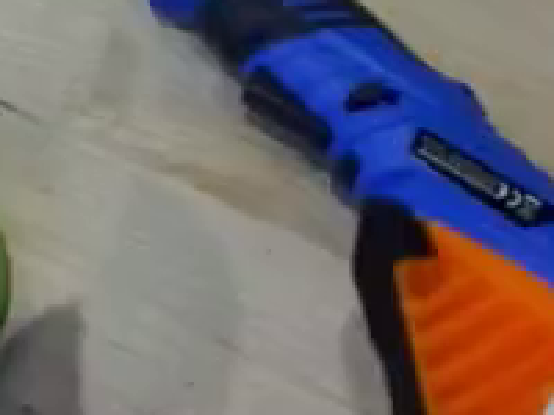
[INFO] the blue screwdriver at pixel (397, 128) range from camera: 32.9 cm
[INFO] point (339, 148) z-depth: 33.3 cm
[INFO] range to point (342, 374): 34.8 cm
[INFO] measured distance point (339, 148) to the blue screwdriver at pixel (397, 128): 1.9 cm
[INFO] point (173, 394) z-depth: 33.9 cm
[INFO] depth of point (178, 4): 34.9 cm
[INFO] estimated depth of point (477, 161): 32.8 cm
